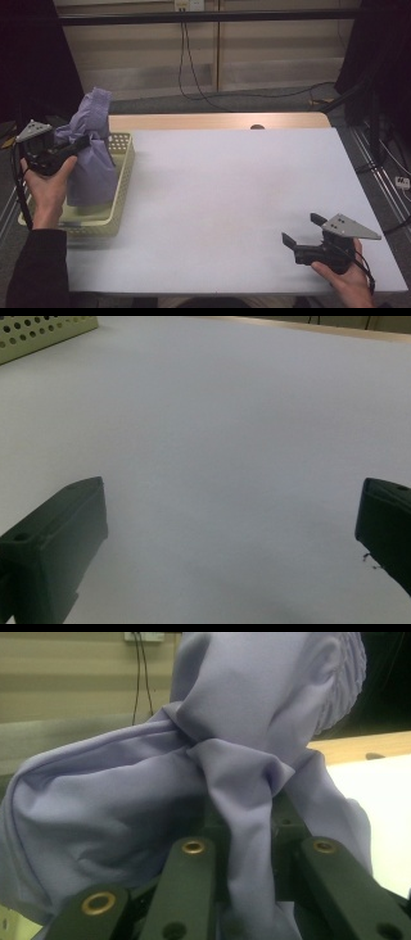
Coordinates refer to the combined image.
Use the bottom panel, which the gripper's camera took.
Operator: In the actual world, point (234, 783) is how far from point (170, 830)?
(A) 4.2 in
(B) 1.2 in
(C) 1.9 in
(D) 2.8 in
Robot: B
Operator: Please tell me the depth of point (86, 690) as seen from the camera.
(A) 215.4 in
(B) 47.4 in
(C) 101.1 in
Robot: B
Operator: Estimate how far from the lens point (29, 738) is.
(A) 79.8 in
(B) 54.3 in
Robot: B
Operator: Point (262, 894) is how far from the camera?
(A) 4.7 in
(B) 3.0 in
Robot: B
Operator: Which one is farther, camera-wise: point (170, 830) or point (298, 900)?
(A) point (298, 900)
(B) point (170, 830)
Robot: B
